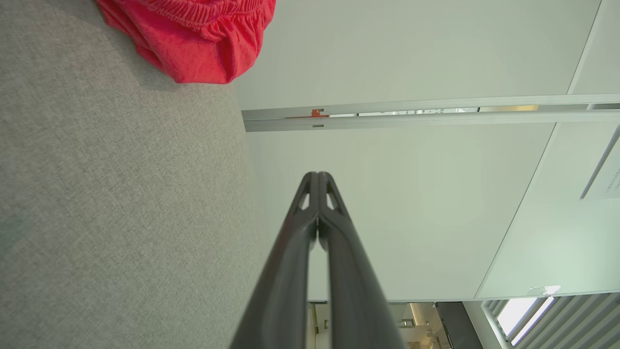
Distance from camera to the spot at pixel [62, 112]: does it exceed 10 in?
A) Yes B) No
B
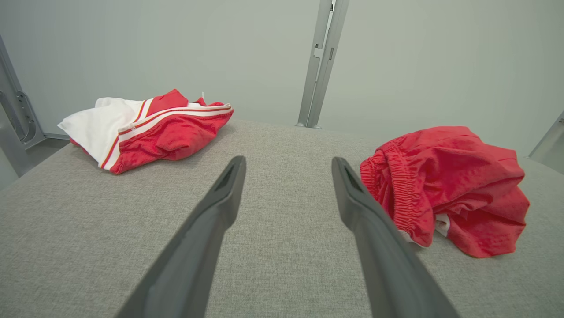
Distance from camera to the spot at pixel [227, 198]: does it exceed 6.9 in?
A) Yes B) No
B
